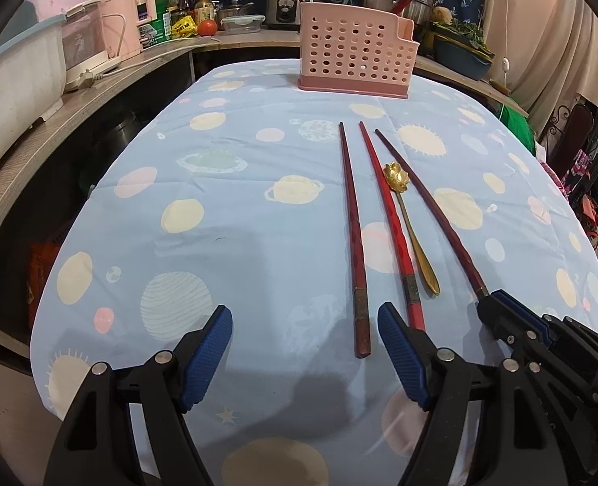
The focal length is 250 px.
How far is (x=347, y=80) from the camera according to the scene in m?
0.311

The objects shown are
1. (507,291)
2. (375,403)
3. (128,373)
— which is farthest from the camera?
(507,291)

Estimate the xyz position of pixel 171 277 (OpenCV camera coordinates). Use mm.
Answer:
(-82, 22, 141)

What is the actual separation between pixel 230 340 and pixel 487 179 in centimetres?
29.9

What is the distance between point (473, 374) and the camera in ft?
0.203

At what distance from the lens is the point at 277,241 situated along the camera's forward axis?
0.526ft

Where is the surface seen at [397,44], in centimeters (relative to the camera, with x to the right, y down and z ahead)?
(14.7, -29.8, 25.6)

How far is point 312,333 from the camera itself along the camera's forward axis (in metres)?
0.126

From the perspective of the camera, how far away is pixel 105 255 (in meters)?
0.147

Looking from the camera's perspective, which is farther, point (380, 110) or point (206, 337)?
point (380, 110)

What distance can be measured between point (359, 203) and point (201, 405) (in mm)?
172

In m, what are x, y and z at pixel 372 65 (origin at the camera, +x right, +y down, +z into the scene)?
(0.109, -0.269, 0.288)

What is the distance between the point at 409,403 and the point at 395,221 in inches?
4.87

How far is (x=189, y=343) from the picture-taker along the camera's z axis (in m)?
0.083

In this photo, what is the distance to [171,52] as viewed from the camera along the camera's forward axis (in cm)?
31.8

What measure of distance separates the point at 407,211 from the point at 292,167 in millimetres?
103

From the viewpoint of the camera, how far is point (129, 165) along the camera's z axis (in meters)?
0.211

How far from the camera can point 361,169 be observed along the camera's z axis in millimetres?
207

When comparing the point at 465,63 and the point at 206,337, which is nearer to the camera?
the point at 206,337

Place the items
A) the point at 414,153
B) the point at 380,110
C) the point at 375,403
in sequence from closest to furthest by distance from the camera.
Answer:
the point at 375,403, the point at 414,153, the point at 380,110

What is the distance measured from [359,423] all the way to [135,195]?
23.9 centimetres

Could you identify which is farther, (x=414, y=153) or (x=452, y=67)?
(x=452, y=67)

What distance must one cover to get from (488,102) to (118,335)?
1130 mm
